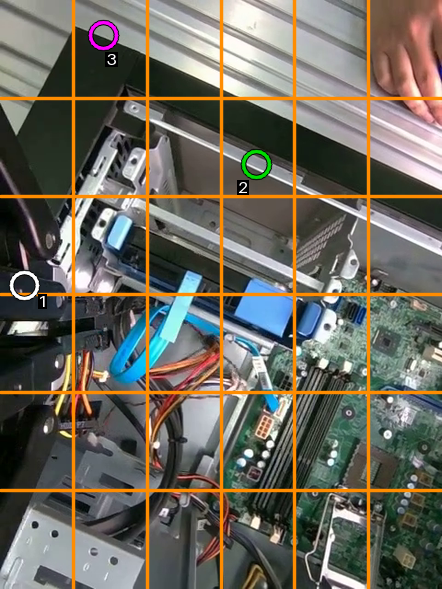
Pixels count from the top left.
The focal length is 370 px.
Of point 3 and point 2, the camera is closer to point 2.
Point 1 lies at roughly 9.3cm from the camera.
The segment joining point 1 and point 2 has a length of 12.8cm.
